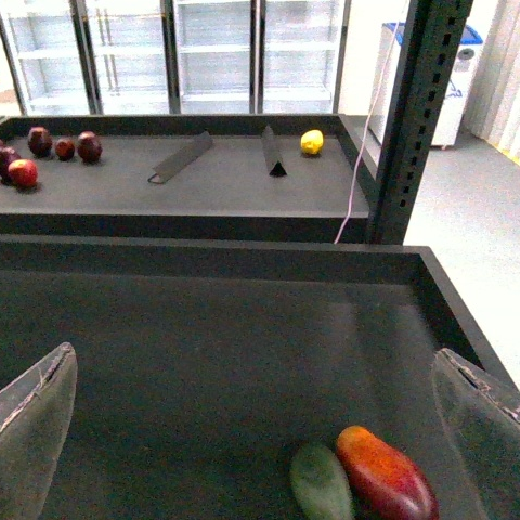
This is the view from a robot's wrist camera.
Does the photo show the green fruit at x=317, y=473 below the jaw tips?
Yes.
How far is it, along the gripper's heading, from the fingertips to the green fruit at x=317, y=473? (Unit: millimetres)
The green fruit at x=317, y=473 is 200 mm ahead.
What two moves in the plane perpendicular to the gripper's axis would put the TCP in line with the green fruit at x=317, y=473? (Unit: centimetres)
Move 9.5 cm right and 33.9 cm down.
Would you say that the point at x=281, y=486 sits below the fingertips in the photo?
Yes.
